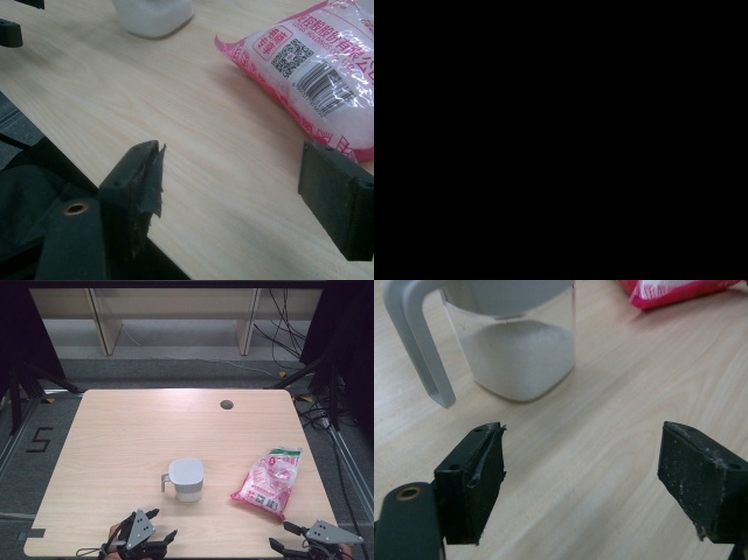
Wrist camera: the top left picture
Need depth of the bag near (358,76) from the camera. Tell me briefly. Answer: The bag near (358,76) is at a depth of 12.7 centimeters.
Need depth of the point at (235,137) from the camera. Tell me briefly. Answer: The point at (235,137) is at a depth of 18.1 centimeters.
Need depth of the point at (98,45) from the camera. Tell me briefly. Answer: The point at (98,45) is at a depth of 30.2 centimeters.
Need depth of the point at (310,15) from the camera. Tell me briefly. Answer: The point at (310,15) is at a depth of 16.0 centimeters.
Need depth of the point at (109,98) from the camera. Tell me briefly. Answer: The point at (109,98) is at a depth of 23.8 centimeters.
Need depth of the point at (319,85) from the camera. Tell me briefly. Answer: The point at (319,85) is at a depth of 13.6 centimeters.
